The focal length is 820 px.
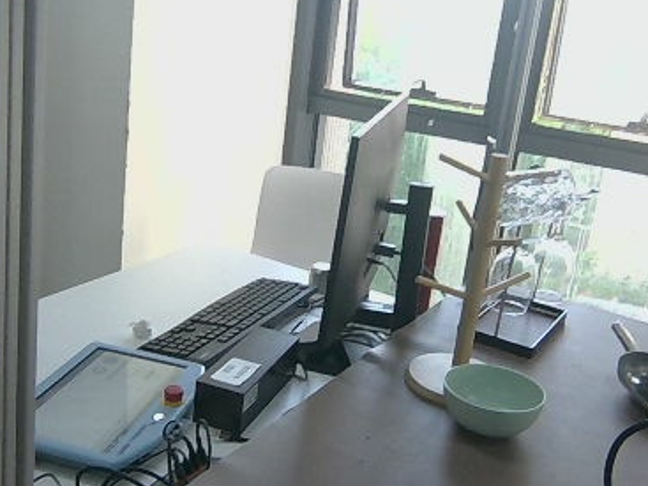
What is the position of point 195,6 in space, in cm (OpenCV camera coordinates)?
(-41.2, -75.6, 260.0)

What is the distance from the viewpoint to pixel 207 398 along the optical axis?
1209 millimetres

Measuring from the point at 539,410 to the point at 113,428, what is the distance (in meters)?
0.57

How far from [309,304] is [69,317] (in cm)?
46.1

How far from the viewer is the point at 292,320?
5.075ft

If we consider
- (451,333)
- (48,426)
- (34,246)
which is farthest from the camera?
(451,333)

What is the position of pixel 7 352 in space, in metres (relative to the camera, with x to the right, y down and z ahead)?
(-0.229, 0.079, 0.587)

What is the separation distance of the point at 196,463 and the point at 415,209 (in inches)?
22.00

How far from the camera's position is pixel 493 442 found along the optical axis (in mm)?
1074

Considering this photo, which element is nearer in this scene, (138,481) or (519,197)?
(138,481)

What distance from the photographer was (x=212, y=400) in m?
1.21

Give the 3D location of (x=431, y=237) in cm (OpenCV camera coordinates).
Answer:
(19.4, -1.0, 149.8)

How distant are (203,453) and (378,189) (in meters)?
0.50

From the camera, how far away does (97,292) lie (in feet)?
5.34

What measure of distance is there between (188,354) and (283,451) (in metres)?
0.41

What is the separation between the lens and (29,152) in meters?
0.56

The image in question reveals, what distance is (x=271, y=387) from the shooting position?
129.2 centimetres

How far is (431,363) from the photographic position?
124.0cm

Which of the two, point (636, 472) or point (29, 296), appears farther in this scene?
point (636, 472)

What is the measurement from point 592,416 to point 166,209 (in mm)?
1818

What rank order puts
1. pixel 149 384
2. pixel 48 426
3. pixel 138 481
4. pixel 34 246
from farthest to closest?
pixel 149 384 → pixel 48 426 → pixel 138 481 → pixel 34 246

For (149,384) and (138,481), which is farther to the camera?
(149,384)

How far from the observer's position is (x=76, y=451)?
1.06 metres
